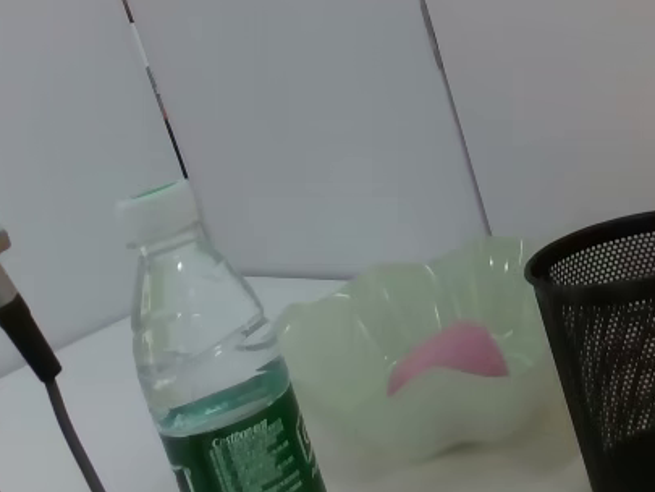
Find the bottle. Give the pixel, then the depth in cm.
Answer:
(227, 431), 39.4 cm

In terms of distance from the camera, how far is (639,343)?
0.355m

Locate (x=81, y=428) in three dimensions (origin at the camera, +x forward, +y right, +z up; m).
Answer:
(0.701, -0.174, -0.128)

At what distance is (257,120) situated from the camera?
0.869 m

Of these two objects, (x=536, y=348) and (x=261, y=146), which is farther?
(x=261, y=146)

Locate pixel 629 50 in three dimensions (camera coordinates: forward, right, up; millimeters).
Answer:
(558, 172, 111)

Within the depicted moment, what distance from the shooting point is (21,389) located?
842mm

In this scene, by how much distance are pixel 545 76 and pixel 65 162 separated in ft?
1.674

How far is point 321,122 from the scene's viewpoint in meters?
0.800

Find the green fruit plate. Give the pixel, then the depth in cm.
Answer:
(338, 352), 59.5 cm

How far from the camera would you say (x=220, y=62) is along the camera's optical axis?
2.880ft

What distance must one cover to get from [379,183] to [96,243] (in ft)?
1.083

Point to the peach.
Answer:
(450, 358)

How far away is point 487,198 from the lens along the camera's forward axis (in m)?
0.691

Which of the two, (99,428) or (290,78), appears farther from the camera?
(290,78)

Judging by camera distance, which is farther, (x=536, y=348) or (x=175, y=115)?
(x=175, y=115)

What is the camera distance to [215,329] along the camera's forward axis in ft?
1.306

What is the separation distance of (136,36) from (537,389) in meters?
0.653

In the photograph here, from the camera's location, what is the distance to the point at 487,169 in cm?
68.0

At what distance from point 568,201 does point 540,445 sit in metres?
0.211
